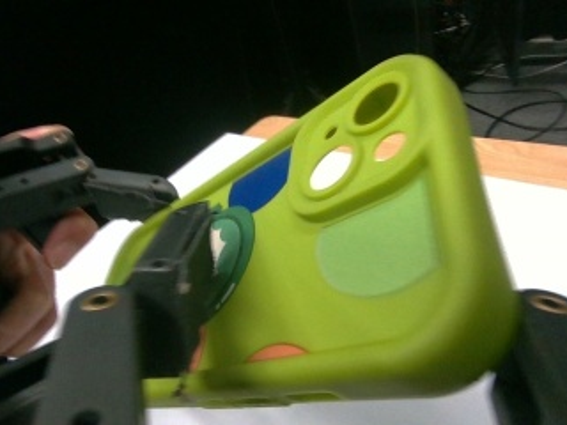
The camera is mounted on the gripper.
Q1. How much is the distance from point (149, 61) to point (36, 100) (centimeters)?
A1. ~36.8 centimetres

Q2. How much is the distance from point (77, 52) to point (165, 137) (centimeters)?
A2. ~37.8 centimetres

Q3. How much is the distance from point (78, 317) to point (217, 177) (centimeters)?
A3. ~6.4 centimetres

